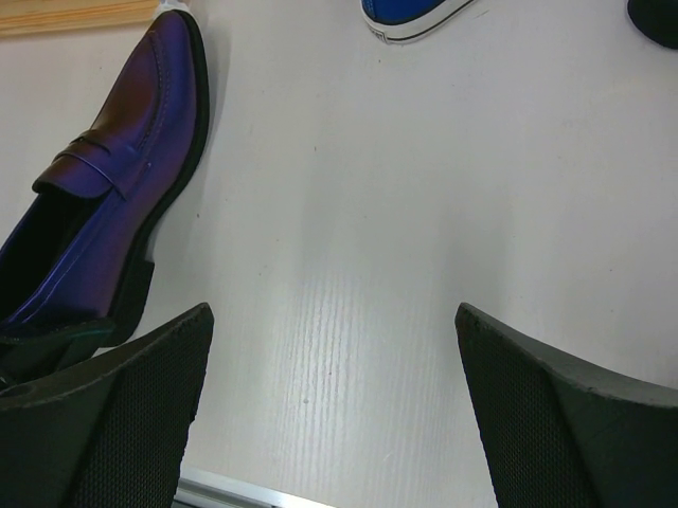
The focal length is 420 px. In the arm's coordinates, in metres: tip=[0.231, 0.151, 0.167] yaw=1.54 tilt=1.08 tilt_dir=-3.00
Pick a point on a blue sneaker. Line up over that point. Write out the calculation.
Blue sneaker: at (400, 21)
Going straight down, the gripper lands at: (402, 321)
Gap right in the picture ≈ 0.012 m
Gap up in the picture ≈ 0.220 m
Picture right, in the arm's axes = (cos(yaw), sin(yaw)) = (cos(1.54), sin(1.54)) = (0.031, 1.000)
Picture up, in the arm's axes = (-sin(yaw), cos(yaw)) = (-1.000, 0.031)
Move = gap right × picture right + gap up × picture up = 0.012 × (0.031, 1.000) + 0.220 × (-1.000, 0.031) = (-0.220, 0.019) m
Goal = tip + move = (0.231, 0.151) + (-0.220, 0.019) = (0.011, 0.170) m
Distance to move = √((-0.220)² + 0.019²) = 0.221 m
Lined up before moving (within 0.02 m)? 0.221 ≥ 0.02, so no
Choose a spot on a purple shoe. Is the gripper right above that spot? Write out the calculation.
Purple shoe: at (74, 265)
Going straight down, the gripper lands at: (402, 321)
Gap right in the picture ≈ -0.218 m
Gap up in the picture ≈ 0.041 m
Picture right, in the arm's axes = (cos(yaw), sin(yaw)) = (cos(1.54), sin(1.54)) = (0.031, 1.000)
Picture up, in the arm's axes = (-sin(yaw), cos(yaw)) = (-1.000, 0.031)
Move = gap right × picture right + gap up × picture up = -0.218 × (0.031, 1.000) + 0.041 × (-1.000, 0.031) = (-0.048, -0.217) m
Goal = tip + move = (0.231, 0.151) + (-0.048, -0.217) = (0.183, -0.066) m
Distance to move = √((-0.048)² + (-0.217)²) = 0.222 m
Lined up (within 0.02 m)? 0.222 ≥ 0.02, so no
